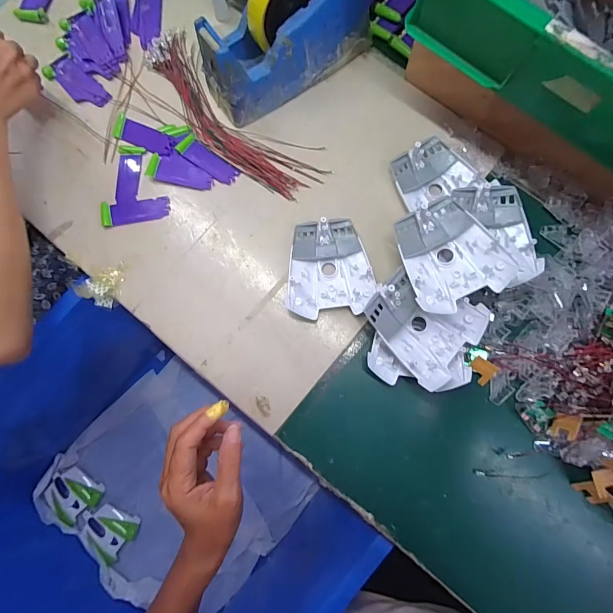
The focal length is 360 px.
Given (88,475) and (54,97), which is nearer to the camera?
(54,97)

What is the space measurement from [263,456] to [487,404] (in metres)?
0.52

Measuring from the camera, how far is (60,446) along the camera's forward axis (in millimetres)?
737

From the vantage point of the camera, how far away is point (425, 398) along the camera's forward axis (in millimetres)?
386

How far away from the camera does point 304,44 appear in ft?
1.31

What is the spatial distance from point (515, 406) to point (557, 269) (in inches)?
6.14

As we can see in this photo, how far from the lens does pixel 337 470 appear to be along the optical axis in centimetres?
38.0

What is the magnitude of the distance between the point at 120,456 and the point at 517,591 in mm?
721

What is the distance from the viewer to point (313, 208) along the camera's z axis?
430 mm

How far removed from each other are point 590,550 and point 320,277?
0.39m

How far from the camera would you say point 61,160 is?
1.470 ft

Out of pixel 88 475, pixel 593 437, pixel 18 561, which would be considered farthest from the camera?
pixel 88 475

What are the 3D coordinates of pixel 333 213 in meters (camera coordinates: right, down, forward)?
(0.032, -0.111, 0.431)

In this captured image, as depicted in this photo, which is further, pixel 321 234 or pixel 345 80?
pixel 345 80

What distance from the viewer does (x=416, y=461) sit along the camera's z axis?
1.237ft

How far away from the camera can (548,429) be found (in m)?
0.37

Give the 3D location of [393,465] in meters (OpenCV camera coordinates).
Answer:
(0.090, 0.166, 0.378)

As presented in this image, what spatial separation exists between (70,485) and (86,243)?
57.1cm

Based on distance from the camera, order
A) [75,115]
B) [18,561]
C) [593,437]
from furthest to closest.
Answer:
1. [18,561]
2. [75,115]
3. [593,437]

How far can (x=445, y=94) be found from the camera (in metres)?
0.44

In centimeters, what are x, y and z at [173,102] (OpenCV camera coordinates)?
(-16.7, -25.5, 45.3)

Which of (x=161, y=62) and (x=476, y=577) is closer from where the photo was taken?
(x=476, y=577)

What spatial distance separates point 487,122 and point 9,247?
54.0 cm
